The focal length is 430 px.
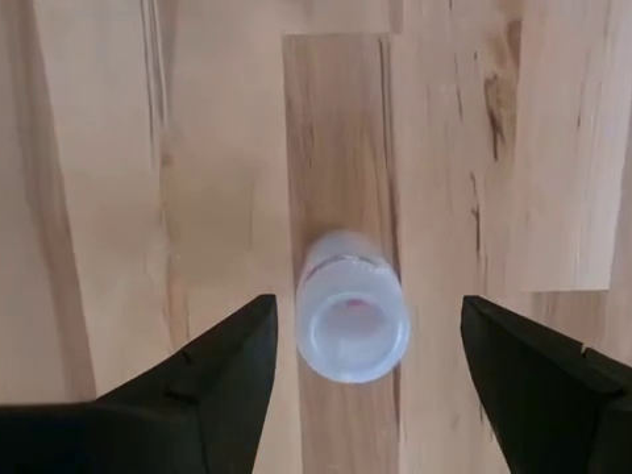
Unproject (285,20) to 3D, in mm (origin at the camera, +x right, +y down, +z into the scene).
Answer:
(-11, -76, 150)

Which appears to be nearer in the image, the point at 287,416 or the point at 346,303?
the point at 346,303

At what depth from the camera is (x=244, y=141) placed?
158mm

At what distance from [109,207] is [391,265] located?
109 millimetres

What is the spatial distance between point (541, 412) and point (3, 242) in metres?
0.19

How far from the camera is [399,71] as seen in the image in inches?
6.00

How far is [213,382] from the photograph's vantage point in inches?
2.52

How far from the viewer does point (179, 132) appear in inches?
6.22

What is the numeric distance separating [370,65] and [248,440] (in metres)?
0.13

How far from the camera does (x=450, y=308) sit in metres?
0.17

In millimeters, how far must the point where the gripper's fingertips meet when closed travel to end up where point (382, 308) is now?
4

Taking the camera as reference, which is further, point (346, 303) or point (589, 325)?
point (589, 325)

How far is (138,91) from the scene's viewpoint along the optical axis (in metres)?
0.16

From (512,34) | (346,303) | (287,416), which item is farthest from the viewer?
(287,416)

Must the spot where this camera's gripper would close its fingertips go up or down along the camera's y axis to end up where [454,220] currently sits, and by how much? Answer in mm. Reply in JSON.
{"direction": "up", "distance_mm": 25}

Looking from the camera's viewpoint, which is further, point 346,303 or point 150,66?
point 150,66

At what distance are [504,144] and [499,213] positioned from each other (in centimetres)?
2.6

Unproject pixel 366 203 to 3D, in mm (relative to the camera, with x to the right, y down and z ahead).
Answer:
(19, -13, 161)

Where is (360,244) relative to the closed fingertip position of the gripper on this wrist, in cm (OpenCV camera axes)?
(0.1, -1.6, 5.0)

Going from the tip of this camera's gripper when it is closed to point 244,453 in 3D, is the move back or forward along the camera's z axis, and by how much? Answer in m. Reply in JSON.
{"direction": "back", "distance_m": 0.029}

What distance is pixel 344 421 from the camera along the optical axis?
0.18 m

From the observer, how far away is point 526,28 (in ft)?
0.49

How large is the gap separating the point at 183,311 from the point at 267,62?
0.10 m

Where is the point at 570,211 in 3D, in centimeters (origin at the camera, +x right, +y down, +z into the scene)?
(9.8, -1.0, 15.9)

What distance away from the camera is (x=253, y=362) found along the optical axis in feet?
0.27

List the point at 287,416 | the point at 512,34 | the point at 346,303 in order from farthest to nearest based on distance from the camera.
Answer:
1. the point at 287,416
2. the point at 512,34
3. the point at 346,303
